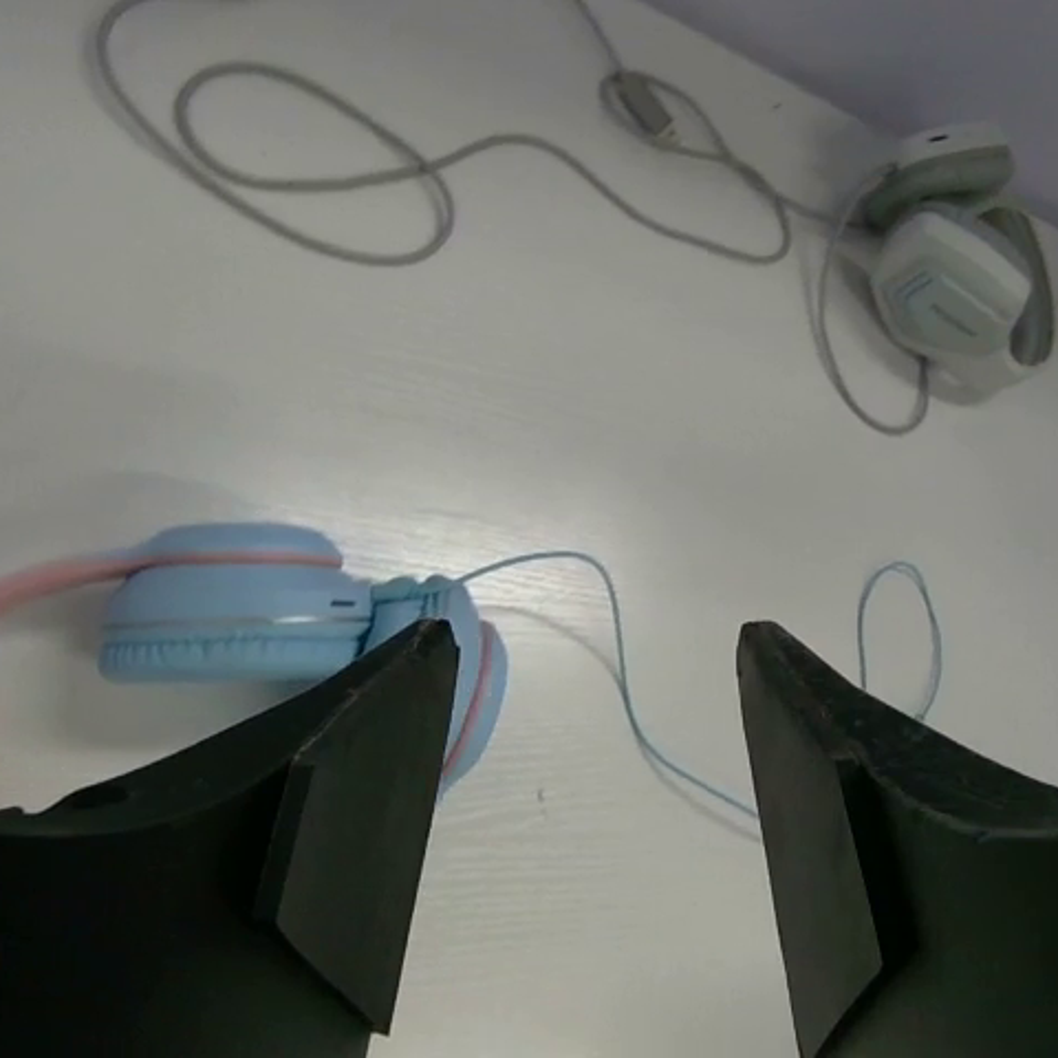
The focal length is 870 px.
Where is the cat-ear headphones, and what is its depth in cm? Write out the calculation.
Pixel: (959, 276)
Edges: (915, 137), (993, 388)
Apparent size = √((993 − 915)² + (388 − 137)²) = 263 px
Real size ≈ 18.6 cm
Depth = focal length × real size / apparent size = 870 × 18.6 / 263 = 61.5 cm
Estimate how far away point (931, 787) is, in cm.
7.6
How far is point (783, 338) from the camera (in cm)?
56.7
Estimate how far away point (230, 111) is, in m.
0.40
